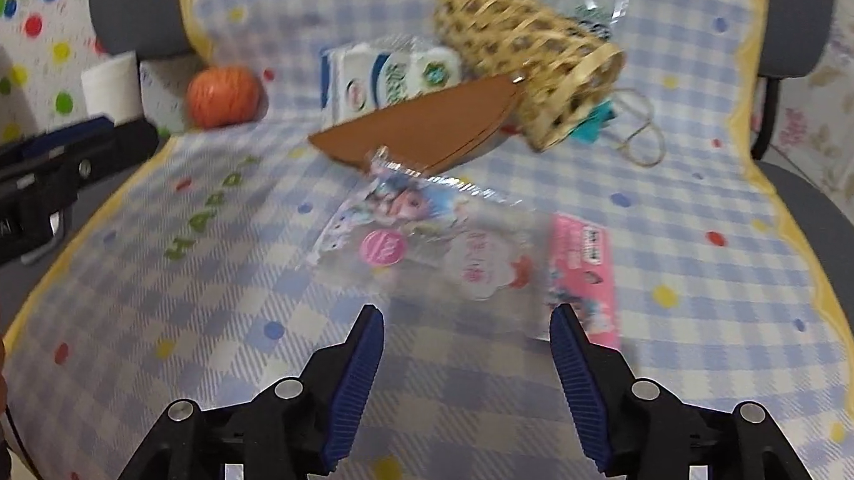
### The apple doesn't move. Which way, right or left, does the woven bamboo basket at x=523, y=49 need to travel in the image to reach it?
left

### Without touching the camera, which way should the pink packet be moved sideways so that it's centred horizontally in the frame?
left

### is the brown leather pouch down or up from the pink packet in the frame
up

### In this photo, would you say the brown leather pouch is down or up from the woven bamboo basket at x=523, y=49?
down

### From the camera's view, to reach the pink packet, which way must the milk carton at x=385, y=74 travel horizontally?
right

